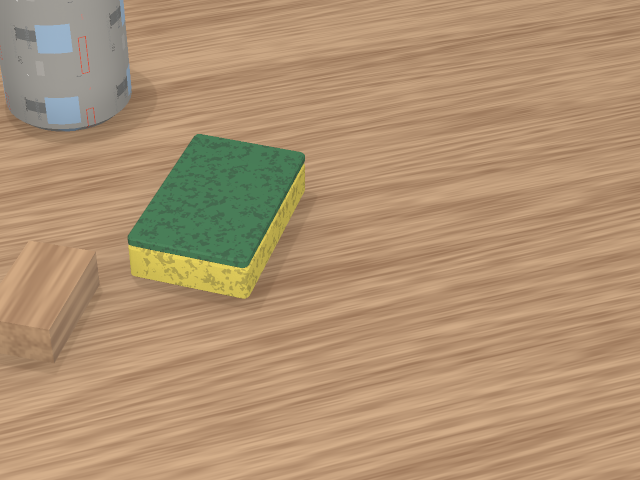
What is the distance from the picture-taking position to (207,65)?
0.985 meters

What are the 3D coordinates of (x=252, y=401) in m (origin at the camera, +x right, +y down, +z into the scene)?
(-0.035, 0.085, 0.722)

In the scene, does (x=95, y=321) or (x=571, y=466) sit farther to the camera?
(x=95, y=321)

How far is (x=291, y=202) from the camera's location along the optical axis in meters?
0.837

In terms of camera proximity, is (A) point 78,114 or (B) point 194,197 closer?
(B) point 194,197

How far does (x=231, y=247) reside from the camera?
0.776 meters

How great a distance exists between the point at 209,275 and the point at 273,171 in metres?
0.088

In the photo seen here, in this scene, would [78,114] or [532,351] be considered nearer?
[532,351]

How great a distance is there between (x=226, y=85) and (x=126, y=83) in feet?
0.247

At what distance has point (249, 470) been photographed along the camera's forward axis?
684 millimetres

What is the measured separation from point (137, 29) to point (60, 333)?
0.348 meters

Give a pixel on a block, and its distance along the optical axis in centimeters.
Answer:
(45, 299), 74.7 centimeters

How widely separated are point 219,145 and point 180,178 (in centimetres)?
4.1

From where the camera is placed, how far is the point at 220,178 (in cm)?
82.7

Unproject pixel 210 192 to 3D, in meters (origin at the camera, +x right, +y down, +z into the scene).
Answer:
(-0.065, -0.028, 0.816)

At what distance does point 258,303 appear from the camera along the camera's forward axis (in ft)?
2.569

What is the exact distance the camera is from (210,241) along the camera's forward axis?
30.69 inches

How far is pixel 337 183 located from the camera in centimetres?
87.4
